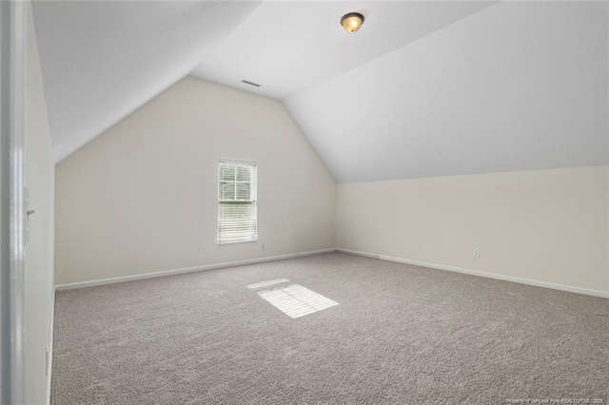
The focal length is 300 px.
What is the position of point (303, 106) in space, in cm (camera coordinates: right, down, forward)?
(-3, -176, 553)

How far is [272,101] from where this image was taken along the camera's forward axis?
572 cm

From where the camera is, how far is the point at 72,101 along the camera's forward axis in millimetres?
1790

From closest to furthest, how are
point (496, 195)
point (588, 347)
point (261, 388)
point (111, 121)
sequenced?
point (261, 388) → point (588, 347) → point (111, 121) → point (496, 195)

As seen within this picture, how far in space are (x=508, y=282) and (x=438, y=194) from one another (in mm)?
1625

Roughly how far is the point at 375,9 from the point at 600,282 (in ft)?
13.1

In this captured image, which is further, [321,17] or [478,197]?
[478,197]

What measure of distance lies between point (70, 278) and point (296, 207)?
3659 mm

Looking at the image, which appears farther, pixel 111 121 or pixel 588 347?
pixel 111 121

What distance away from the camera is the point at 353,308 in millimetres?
3166

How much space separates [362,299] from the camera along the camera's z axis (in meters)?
3.44

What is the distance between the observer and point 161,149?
14.6 ft

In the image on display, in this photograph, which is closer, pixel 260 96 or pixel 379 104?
pixel 379 104

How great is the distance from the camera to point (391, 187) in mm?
5719

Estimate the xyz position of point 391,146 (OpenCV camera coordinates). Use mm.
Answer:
(1449, -926, 5059)

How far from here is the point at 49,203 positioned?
2.48m

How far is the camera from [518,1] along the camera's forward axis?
2672 mm

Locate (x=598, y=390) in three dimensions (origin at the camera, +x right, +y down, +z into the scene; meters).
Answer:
(1.75, 1.12, 1.81)

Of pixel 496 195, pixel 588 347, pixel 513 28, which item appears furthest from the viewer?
pixel 496 195

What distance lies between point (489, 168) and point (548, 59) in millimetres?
1705

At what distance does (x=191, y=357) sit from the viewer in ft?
7.20

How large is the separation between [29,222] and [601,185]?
504cm

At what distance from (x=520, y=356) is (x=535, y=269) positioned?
238 cm
